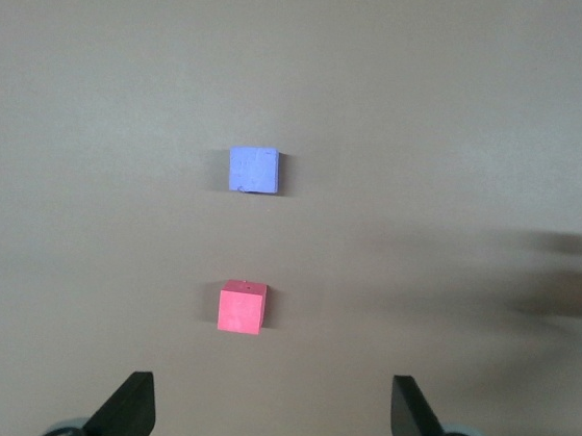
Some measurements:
Would packing the pinkish-red cube @ [241, 298] away shrink the tally of items right of the gripper in the camera's view?
no
Which has less clearance from the photo's top edge, the purple-blue cube @ [255, 165] or the pinkish-red cube @ [241, 298]?
the purple-blue cube
